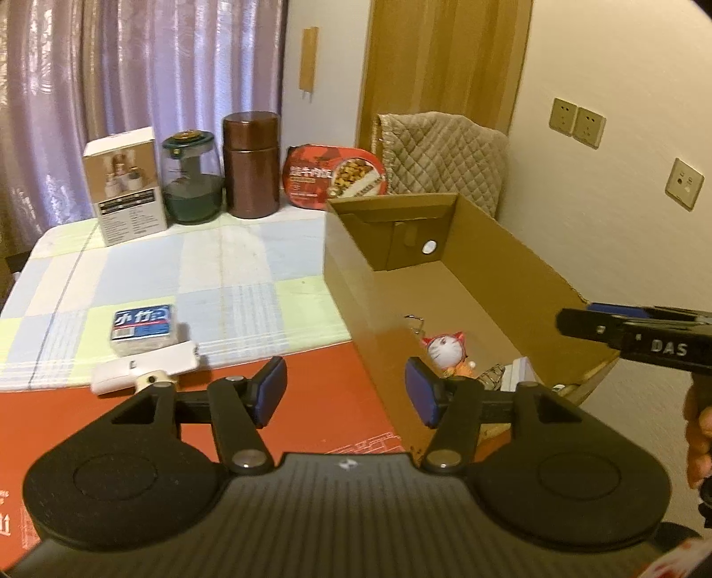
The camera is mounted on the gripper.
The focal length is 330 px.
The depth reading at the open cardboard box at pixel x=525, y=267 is 377 millimetres.
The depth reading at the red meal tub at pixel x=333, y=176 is 624 millimetres.
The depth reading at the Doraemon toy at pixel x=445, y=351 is 344 millimetres.
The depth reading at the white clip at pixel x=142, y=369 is 298 millimetres.
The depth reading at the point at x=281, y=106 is 1287 millimetres.
